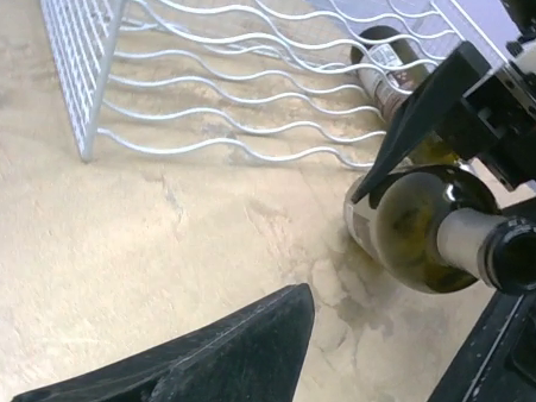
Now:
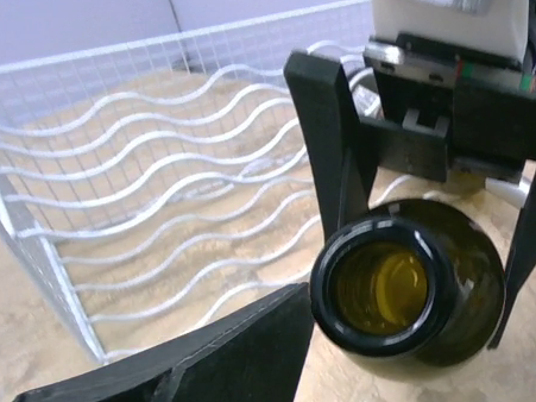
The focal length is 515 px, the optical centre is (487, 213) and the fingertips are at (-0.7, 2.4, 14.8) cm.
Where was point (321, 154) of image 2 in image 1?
[429, 106]
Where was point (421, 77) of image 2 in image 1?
[523, 104]
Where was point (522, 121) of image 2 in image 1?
out of view
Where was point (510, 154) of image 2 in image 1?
[528, 172]
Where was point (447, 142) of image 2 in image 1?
[498, 142]
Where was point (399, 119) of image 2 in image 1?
[477, 109]
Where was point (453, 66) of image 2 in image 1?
out of view
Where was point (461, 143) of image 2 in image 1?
[508, 149]
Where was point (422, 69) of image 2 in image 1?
[528, 100]
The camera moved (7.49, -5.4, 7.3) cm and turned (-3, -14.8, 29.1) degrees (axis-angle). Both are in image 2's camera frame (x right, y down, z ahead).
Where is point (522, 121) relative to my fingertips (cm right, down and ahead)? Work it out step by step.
Same point in image 1: out of view, so can't triangulate
Depth by eye ≈ 20.7 cm
Right of the camera = (x - centre x) · depth / focal length = (522 - 487) · 20.7 / 515 = 1.4 cm
Down from the camera = (y - centre y) · depth / focal length = (121 - 213) · 20.7 / 515 = -3.7 cm
Offset = (right, down, depth) - fingertips = (1.4, -3.7, 20.7) - (-0.7, 2.4, 14.8) = (2.1, -6.1, 5.9) cm
Would closing now pinch that exact spot? no
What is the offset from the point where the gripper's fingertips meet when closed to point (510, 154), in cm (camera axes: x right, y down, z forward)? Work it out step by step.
Same point in image 1: (528, 172)
Lens distortion: small
Corrected for the turn = (528, 172) rotated by (3, 14.8, -29.1) degrees = (628, 93)
Parallax in x = 628 - 510 = 118 px
Pixels from centre = 628 - 487 = 141 px
Depth = (focal length · move right - pixels from centre · move ahead) / parallax = (515 · 7.49 - 141 · 7.3) / 118 = (3857.35 - 1029.3) / 118 = 2828.05 / 118 = 24.0 cm
Right of the camera = (x - centre x) · depth / focal length = (510 - 487) · 24.0 / 515 = 1.1 cm
Down from the camera = (y - centre y) · depth / focal length = (154 - 213) · 24.0 / 515 = -2.7 cm
Offset = (right, down, depth) - fingertips = (1.1, -2.7, 24.0) - (-0.7, 2.4, 14.8) = (1.8, -5.1, 9.2) cm
Would closing now pinch that exact spot? no
